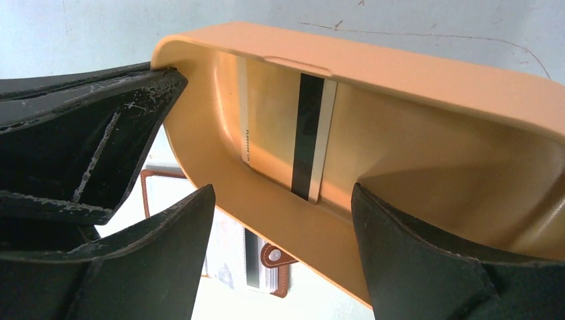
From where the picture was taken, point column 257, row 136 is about 17.3 cm away.
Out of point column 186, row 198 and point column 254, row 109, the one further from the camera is point column 254, row 109.
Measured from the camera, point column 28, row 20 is 31.9 cm away.
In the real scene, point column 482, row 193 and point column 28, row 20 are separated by 45.2 cm, point to point.
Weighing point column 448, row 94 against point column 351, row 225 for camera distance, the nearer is point column 448, row 94.
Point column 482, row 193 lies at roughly 10.8 cm from the camera.
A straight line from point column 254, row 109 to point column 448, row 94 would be 10.8 cm long.
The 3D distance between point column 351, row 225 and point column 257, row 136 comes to 7.5 cm.
